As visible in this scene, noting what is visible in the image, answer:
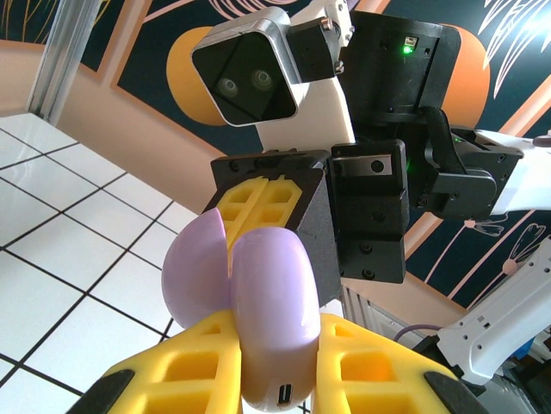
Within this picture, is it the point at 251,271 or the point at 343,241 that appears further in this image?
the point at 343,241

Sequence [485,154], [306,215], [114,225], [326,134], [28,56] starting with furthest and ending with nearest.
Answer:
[28,56]
[114,225]
[485,154]
[326,134]
[306,215]

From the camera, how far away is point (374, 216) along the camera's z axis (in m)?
0.163

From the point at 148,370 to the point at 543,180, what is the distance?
316mm

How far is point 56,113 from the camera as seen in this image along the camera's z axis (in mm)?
670

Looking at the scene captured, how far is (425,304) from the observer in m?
0.780

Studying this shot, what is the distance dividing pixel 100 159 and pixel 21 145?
4.76 inches

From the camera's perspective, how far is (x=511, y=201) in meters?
0.264

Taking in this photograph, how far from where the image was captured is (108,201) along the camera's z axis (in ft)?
1.759

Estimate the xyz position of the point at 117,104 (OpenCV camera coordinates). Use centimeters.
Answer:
(-30.9, -20.5, 66.8)

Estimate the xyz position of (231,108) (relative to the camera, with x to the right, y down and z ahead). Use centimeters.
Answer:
(-1.9, -4.6, 15.5)

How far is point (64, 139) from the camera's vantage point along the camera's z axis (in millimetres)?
603

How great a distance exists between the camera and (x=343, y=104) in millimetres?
160

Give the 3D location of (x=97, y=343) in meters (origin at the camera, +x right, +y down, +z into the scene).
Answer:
(-0.180, 0.138, 0.345)

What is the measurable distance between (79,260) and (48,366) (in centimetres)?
14.0

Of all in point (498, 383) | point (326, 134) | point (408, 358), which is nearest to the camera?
point (408, 358)

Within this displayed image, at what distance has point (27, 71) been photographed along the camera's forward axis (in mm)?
594

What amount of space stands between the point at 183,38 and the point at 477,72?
0.528 meters

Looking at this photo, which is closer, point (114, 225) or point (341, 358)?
point (341, 358)

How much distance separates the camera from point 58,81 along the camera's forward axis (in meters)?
0.640

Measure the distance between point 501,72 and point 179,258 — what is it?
27.62 inches

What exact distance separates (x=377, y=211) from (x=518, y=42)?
621 mm

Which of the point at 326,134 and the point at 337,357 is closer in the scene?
the point at 337,357
